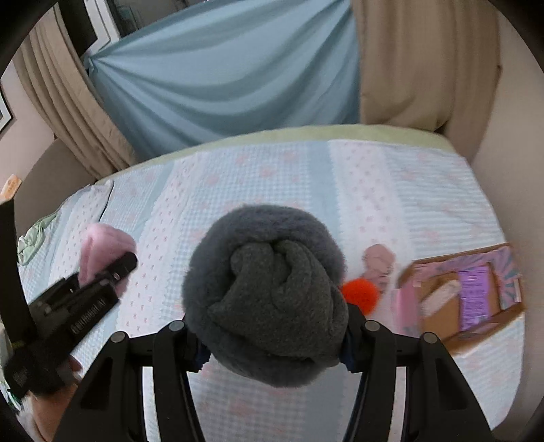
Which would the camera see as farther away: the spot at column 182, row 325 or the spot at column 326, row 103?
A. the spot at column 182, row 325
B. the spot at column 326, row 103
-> B
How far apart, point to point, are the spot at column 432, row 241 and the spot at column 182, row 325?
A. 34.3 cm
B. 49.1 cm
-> B
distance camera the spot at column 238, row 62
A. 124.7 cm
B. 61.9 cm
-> B
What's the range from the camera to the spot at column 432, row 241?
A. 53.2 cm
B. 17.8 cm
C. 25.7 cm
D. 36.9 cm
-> D
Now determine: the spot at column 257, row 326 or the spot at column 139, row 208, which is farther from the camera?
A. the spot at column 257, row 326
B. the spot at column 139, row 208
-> B
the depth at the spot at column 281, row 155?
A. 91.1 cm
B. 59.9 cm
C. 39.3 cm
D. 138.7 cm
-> B
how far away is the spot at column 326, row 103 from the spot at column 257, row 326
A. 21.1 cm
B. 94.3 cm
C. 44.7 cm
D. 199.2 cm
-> B
